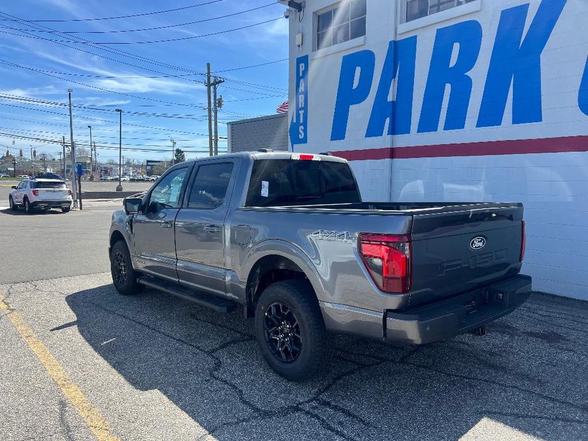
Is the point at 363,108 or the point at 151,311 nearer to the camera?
the point at 151,311

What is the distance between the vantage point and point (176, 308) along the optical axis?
5.54m

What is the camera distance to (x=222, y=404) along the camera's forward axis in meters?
3.17

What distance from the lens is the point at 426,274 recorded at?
9.56ft

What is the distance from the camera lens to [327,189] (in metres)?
4.84

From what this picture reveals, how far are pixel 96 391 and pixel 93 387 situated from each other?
8cm

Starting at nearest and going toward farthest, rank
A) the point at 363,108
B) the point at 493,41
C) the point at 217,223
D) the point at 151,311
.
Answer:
the point at 217,223 → the point at 151,311 → the point at 493,41 → the point at 363,108

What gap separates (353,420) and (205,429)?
103 cm

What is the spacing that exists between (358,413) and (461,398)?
0.86m

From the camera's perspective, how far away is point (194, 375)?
11.9 ft

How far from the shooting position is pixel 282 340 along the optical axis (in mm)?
3559

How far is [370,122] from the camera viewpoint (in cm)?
913

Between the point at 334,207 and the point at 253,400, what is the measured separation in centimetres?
231

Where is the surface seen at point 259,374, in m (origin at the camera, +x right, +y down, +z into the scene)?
(-0.30, 1.34, 3.67)

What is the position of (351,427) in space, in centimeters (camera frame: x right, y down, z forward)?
(39, 142, 288)

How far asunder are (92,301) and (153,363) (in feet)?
8.19

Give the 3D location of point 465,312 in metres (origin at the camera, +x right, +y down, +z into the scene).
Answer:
(1.27, 0.68, 3.12)

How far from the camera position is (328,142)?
1025 centimetres

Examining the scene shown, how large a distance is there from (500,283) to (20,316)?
5384 mm

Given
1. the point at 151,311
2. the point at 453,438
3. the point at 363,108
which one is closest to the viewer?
the point at 453,438

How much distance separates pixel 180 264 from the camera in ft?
15.7

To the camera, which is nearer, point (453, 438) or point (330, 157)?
point (453, 438)

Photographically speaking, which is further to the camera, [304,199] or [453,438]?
[304,199]
